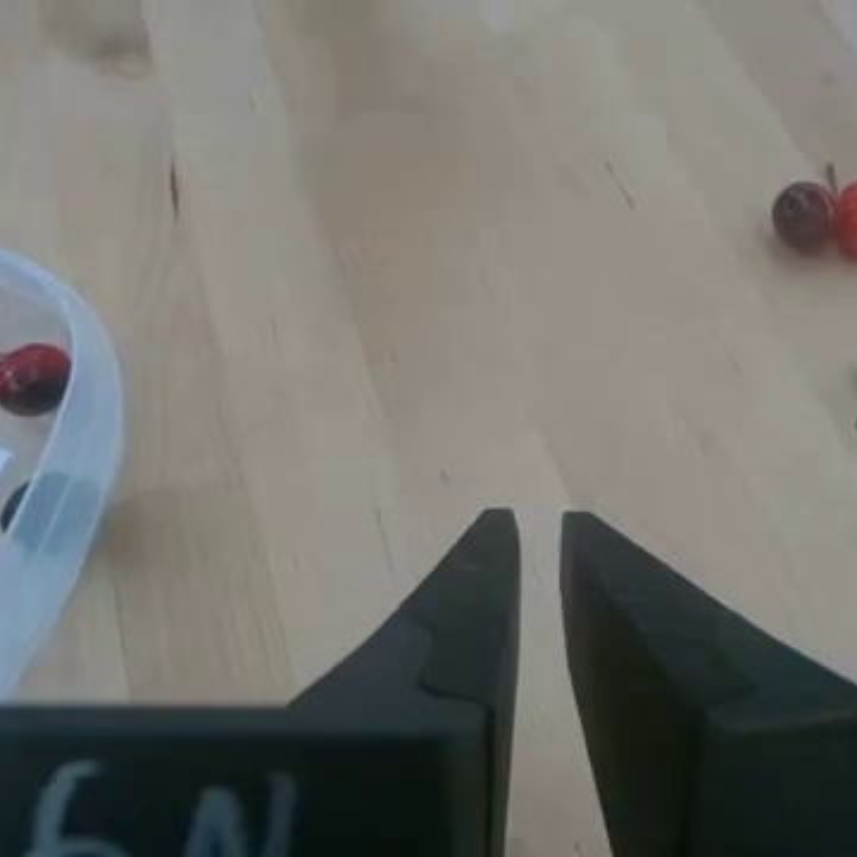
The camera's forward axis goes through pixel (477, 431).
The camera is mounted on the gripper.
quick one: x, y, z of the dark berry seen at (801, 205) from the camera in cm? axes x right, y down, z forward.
(11.4, -7.9, 27.3)
